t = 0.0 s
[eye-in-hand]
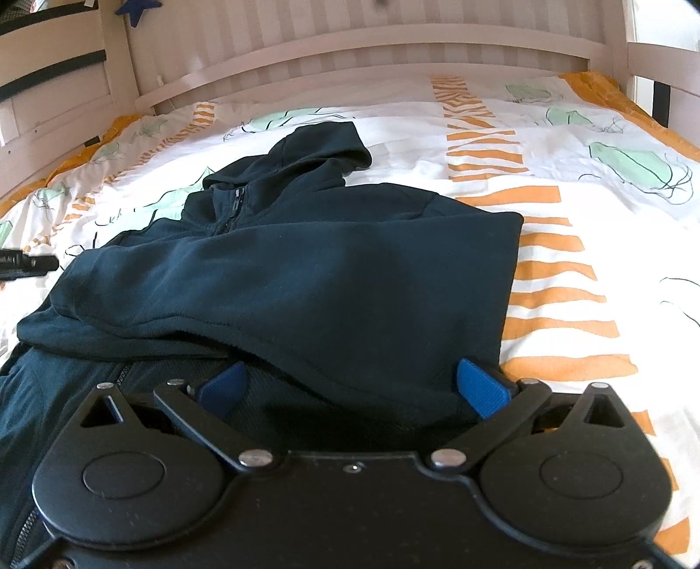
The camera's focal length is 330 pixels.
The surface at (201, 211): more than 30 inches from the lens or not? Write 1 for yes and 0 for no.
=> 0
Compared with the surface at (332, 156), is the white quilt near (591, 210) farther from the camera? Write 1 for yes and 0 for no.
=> 0
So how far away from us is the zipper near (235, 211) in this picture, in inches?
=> 12.1
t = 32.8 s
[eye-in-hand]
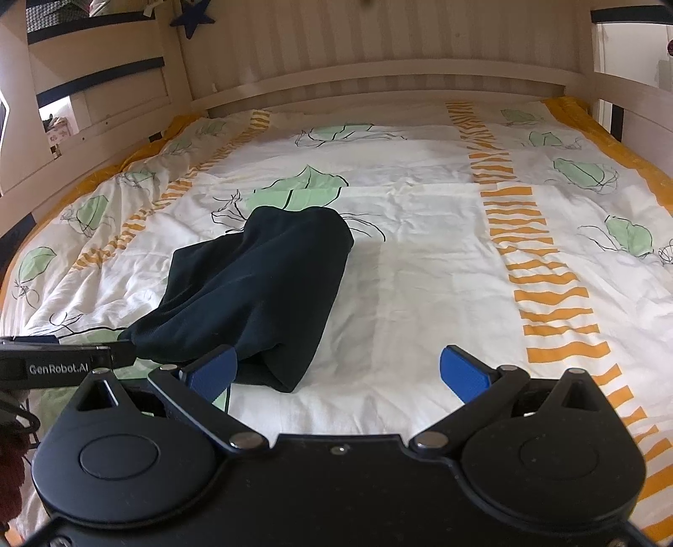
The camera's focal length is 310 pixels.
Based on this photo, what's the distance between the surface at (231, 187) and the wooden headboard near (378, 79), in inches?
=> 33.8
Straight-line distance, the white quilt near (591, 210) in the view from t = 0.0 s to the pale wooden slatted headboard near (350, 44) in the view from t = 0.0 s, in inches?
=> 39.0
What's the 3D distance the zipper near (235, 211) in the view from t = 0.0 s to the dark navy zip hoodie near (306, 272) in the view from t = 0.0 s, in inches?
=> 7.7
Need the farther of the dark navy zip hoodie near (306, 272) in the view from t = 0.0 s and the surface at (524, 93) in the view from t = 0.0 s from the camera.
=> surface at (524, 93) in the view from t = 0.0 s
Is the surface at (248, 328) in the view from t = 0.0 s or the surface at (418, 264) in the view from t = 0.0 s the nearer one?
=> surface at (248, 328) in the view from t = 0.0 s
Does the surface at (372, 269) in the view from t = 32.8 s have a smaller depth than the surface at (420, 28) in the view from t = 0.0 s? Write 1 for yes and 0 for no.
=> 1
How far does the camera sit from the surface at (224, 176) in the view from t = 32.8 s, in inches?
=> 32.3
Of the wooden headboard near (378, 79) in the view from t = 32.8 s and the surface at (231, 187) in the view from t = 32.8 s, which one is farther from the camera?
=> wooden headboard near (378, 79) in the view from t = 32.8 s
